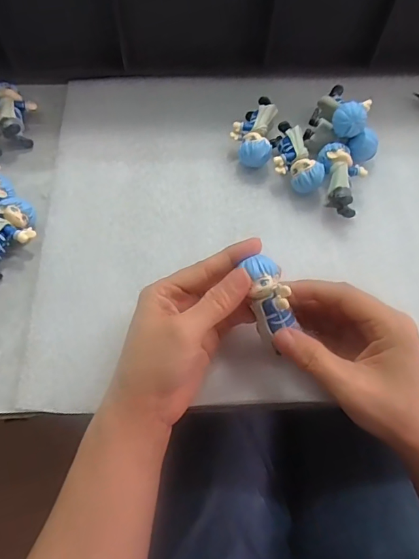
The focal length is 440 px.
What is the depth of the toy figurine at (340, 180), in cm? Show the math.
Endpoints: (338, 142), (351, 218)
Real size ≈ 6.4 cm
Size in the image = √((351 − 338)² + (218 − 142)²) = 77 px
Distance from the camera = focal length × real size / size in the image = 440 × 6.4 / 77 = 36.6 cm
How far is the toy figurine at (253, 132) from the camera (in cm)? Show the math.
Endpoints: (261, 96), (252, 168)
Real size ≈ 6.4 cm
Size in the image = √((261 − 252)² + (168 − 96)²) = 73 px
Distance from the camera = focal length × real size / size in the image = 440 × 6.4 / 73 = 38.6 cm
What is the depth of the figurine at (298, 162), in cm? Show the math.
Endpoints: (278, 124), (318, 188)
Real size ≈ 6.4 cm
Size in the image = √((318 − 278)² + (188 − 124)²) = 75 px
Distance from the camera = focal length × real size / size in the image = 440 × 6.4 / 75 = 37.5 cm
